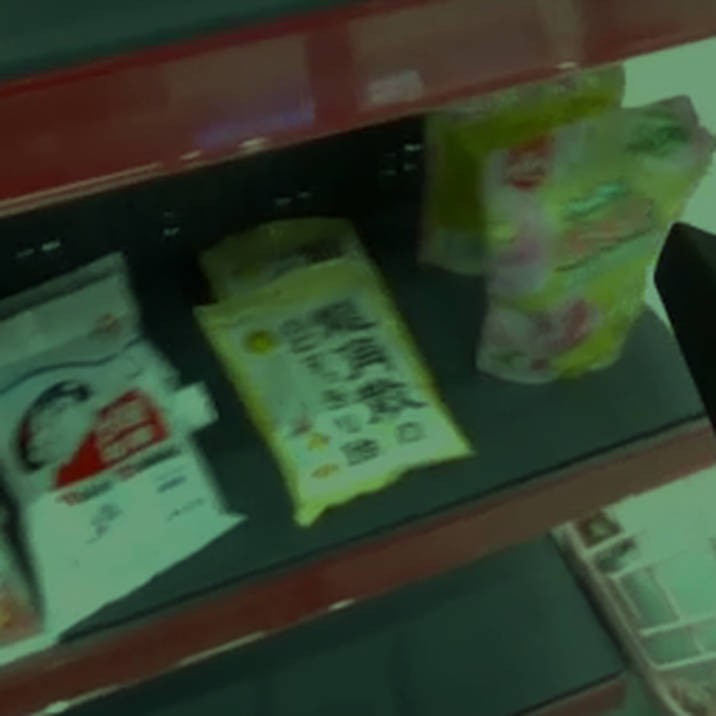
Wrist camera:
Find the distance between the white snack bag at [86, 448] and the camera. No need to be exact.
62 centimetres.

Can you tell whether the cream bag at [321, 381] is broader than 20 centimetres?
No.

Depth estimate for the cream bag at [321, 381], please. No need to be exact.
67 centimetres.

